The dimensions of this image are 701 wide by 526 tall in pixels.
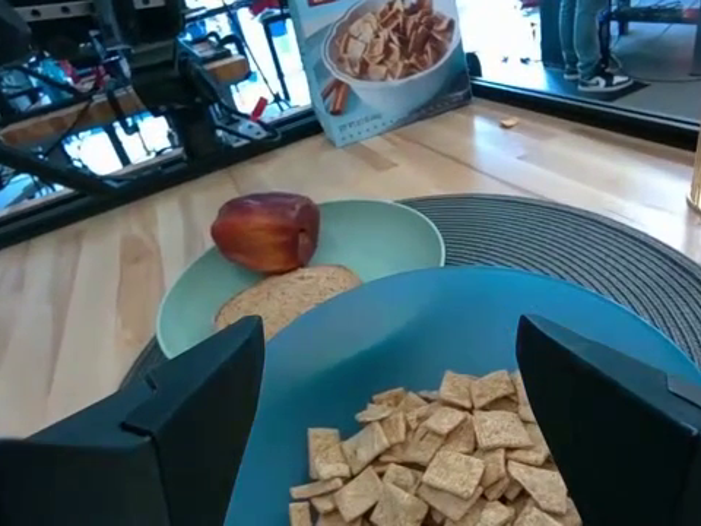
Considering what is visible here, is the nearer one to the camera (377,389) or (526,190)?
(377,389)

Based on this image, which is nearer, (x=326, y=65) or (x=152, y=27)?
(x=152, y=27)

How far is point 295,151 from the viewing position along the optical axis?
639 millimetres

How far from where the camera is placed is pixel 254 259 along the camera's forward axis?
1.145 feet

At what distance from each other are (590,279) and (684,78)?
319.8cm

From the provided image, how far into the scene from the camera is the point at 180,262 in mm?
452

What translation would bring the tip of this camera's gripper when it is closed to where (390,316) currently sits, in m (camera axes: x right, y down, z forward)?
(0.007, 0.007, 0.122)

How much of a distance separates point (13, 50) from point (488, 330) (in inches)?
14.15

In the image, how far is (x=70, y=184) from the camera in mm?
593

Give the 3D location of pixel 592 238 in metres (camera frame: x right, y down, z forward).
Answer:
(0.171, -0.017, 0.335)

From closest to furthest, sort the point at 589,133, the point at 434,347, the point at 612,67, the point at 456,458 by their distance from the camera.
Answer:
the point at 456,458 → the point at 434,347 → the point at 589,133 → the point at 612,67

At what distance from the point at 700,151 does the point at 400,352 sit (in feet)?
0.87

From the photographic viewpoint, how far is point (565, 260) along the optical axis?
0.32 m

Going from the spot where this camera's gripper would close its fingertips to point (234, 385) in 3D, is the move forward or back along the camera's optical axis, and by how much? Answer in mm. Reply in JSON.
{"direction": "back", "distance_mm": 23}

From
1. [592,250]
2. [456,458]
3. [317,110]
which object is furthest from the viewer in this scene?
[317,110]

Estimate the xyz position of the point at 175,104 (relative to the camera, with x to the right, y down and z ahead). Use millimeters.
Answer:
(-215, -195, 592)

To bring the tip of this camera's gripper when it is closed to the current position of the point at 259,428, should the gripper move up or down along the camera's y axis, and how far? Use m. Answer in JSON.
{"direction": "down", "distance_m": 0.049}

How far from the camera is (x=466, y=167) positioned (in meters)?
0.48

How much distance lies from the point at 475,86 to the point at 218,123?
355 millimetres

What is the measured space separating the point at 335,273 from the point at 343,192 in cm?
18.0

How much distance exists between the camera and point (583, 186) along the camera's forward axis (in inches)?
15.72

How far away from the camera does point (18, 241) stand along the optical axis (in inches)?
23.58

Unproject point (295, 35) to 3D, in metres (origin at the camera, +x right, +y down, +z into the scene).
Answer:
(-0.062, -0.258, 0.543)

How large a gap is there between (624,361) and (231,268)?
320 millimetres

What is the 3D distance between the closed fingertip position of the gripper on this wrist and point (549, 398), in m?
0.03

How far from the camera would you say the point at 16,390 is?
0.35 m

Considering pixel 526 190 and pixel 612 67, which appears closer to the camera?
pixel 526 190
